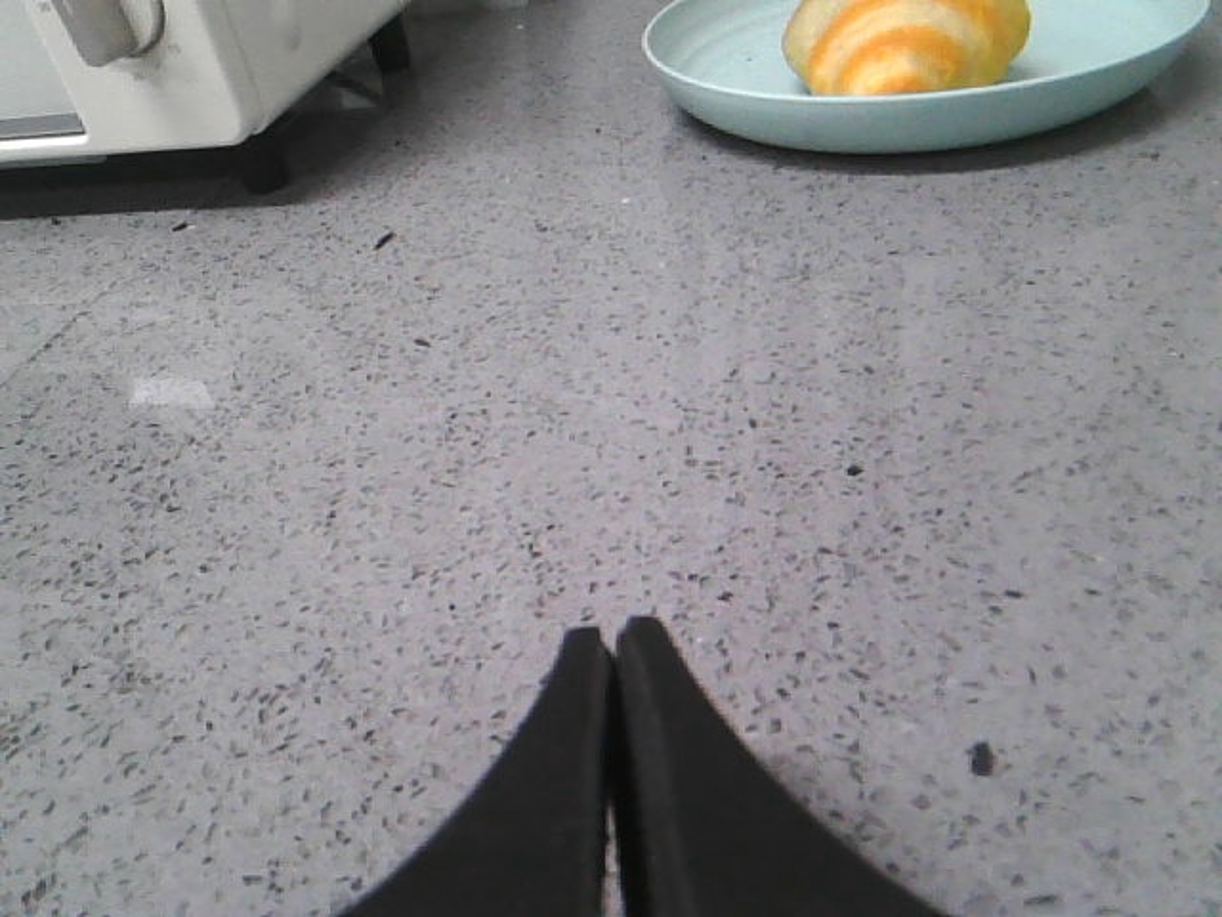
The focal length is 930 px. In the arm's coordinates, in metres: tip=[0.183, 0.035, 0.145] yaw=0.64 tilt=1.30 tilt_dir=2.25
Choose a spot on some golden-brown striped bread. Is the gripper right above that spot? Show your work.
Golden-brown striped bread: pixel (909, 42)
Spot straight below the gripper: (663, 859)
Error right in the picture ≈ 0.100 m
Error up in the picture ≈ 0.242 m
Picture right, in the arm's axes = (cos(yaw), sin(yaw)) = (cos(0.64), sin(0.64)) = (0.802, 0.597)
Picture up, in the arm's axes = (-sin(yaw), cos(yaw)) = (-0.597, 0.802)
Move = error right * picture right + error up * picture up = 0.100 * (0.802, 0.597) + 0.242 * (-0.597, 0.802) = (-0.064, 0.254) m
Goal = tip + move = (0.183, 0.035) + (-0.064, 0.254) = (0.119, 0.289) m
Length of the move = sqrt((-0.064)^2 + 0.254^2) = 0.262 m
Lined up (within 0.02 m)? 0.262 >= 0.02, so no
